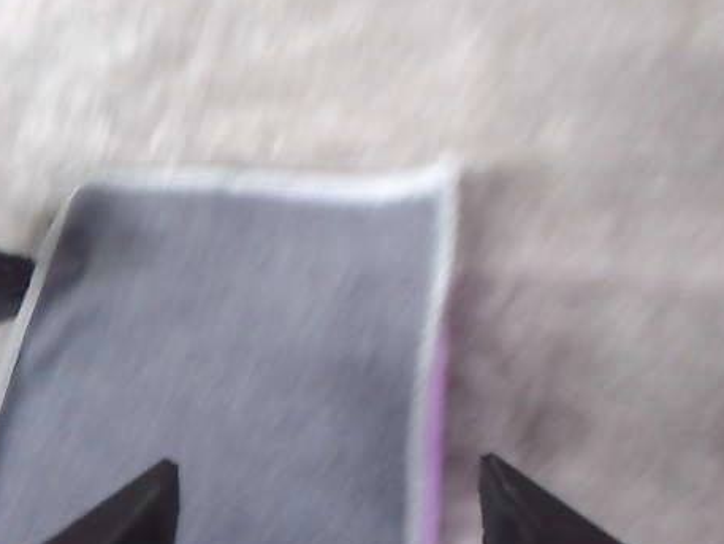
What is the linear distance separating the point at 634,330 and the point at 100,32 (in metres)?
0.308

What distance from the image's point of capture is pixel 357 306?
227 mm

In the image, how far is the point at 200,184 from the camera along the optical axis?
0.944ft

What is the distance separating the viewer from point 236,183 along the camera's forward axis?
27.7 centimetres

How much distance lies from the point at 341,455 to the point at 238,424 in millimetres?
43

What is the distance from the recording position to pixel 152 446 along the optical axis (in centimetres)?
25.4

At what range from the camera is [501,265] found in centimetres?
20.6

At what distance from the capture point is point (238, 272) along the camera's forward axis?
260 mm

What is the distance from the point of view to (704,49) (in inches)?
7.69

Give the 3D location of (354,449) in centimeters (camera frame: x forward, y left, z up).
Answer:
(21.0, 0.2, -5.3)

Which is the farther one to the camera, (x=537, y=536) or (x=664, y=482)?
(x=664, y=482)

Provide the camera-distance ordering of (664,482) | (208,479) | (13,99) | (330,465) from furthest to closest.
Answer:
1. (13,99)
2. (208,479)
3. (330,465)
4. (664,482)

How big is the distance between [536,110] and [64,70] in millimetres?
270

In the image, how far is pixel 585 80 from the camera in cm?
21.1

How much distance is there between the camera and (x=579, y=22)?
0.718ft

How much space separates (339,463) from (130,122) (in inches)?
7.84

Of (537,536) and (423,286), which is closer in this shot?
(537,536)

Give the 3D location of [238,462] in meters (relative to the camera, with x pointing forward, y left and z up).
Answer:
(0.232, 0.041, -0.063)

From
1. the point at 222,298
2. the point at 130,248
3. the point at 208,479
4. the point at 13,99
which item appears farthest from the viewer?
the point at 13,99

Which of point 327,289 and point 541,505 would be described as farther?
point 327,289

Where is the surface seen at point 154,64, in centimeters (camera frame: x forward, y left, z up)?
(33.4, 9.6, 9.6)

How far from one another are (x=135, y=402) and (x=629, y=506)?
0.584 ft

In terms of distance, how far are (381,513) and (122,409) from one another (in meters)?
0.120
